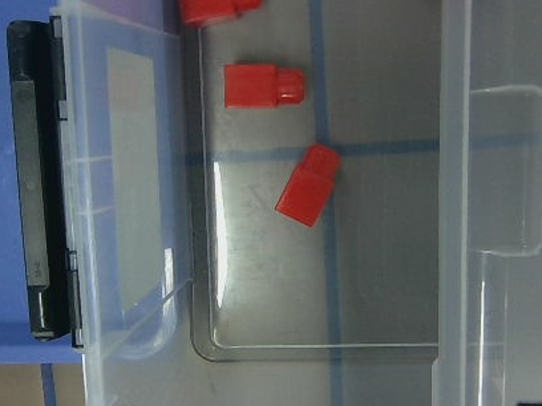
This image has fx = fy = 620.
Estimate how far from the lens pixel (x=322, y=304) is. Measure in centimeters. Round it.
49 centimeters
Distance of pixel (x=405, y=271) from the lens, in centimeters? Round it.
49 centimeters
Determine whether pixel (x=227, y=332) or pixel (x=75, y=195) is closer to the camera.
pixel (x=75, y=195)
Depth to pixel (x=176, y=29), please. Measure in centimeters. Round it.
45 centimeters
